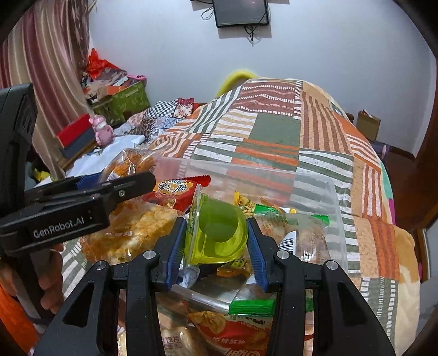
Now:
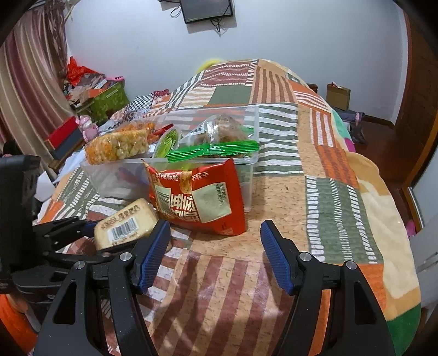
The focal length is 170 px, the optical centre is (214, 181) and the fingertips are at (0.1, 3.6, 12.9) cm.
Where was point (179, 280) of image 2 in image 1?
out of view
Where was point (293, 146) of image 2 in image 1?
[351, 226]
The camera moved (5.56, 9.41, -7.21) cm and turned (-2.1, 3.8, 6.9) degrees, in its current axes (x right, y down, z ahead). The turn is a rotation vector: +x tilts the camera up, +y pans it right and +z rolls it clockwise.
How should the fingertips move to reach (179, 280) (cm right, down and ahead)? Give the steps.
Match in image 1: out of view, so can't triangulate
Estimated depth: about 13.8 cm
Right of the camera: about -3.2 cm
Down from the camera: about 9.3 cm
Offset = (right, down, depth) - fingertips = (-3.2, 9.3, 13.8) - (0.1, 3.6, 12.9) = (-3.3, 5.7, 0.9) cm
Between the fingers? no
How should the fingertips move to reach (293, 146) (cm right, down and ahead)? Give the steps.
Match in image 1: (351, 226)
Lens distortion: too large to triangulate
Estimated depth: about 26.4 cm
Right of the camera: about 13.7 cm
Down from the camera: about -6.0 cm
Offset = (right, down, depth) - fingertips = (13.7, -6.0, 26.4) - (0.1, 3.6, 12.9) = (13.6, -9.6, 13.5) cm
Between the fingers? no
